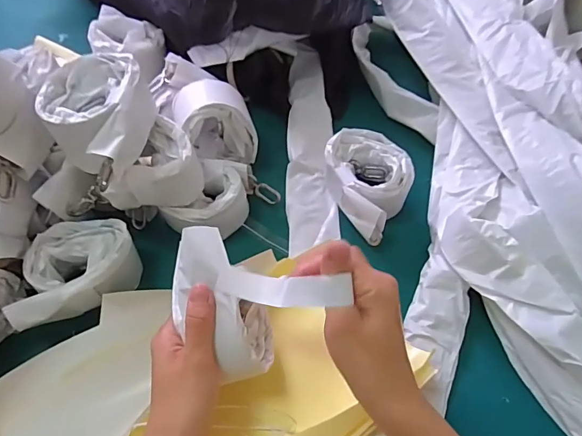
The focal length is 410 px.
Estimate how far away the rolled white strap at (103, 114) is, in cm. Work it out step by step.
Edges: (36, 113), (157, 113)
True size: about 10.3 cm
Size in the image = 157 - 36 = 121 px
Depth = focal length * true size / size in the image = 410 * 10.3 / 121 = 34.9 cm
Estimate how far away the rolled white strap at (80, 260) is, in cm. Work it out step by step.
Edges: (2, 309), (138, 254)
True size: about 13.4 cm
Size in the image = sqrt((138 - 2)^2 + (309 - 254)^2) = 147 px
Depth = focal length * true size / size in the image = 410 * 13.4 / 147 = 37.4 cm
